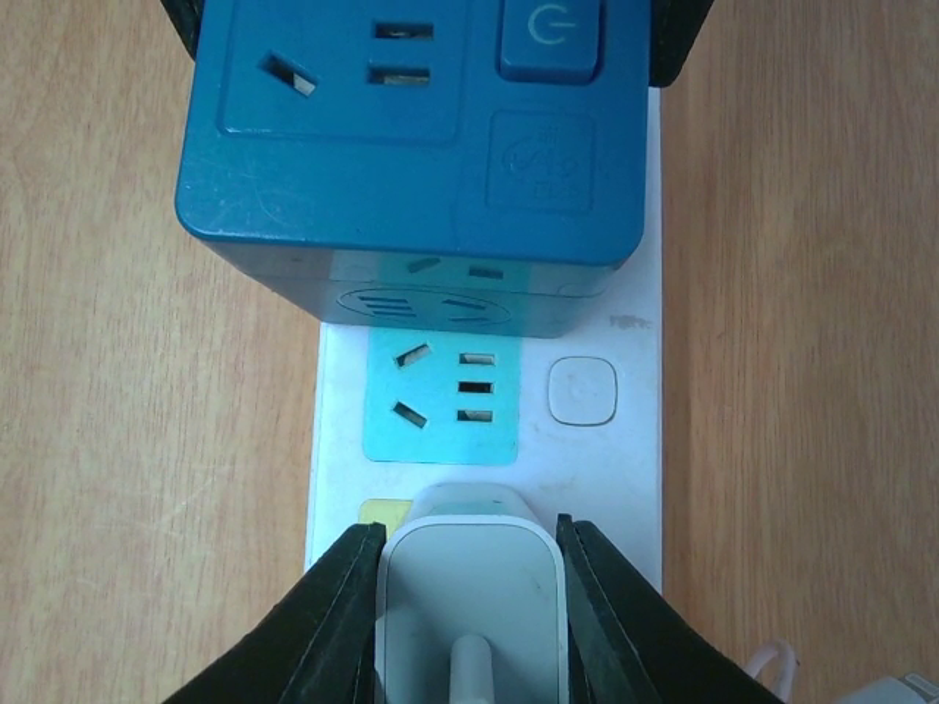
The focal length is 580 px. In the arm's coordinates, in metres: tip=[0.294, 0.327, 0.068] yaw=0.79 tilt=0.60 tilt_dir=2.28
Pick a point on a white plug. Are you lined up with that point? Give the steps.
White plug: at (470, 594)
Going straight down, the gripper lands at: (469, 552)
Gap right in the picture ≈ -0.001 m
Gap up in the picture ≈ -0.004 m
Picture right, in the arm's axes = (cos(yaw), sin(yaw)) = (cos(0.79), sin(0.79)) = (0.704, 0.710)
Picture up, in the arm's axes = (-sin(yaw), cos(yaw)) = (-0.710, 0.704)
Move = gap right * picture right + gap up * picture up = -0.001 * (0.704, 0.710) + (-0.004) * (-0.710, 0.704) = (0.002, -0.004) m
New position = tip + move = (0.294, 0.327) + (0.002, -0.004) = (0.296, 0.323) m
Distance to move = sqrt(0.002^2 + (-0.004)^2) = 0.004 m
Lined up (within 0.02 m)? 0.004 < 0.02, so yes
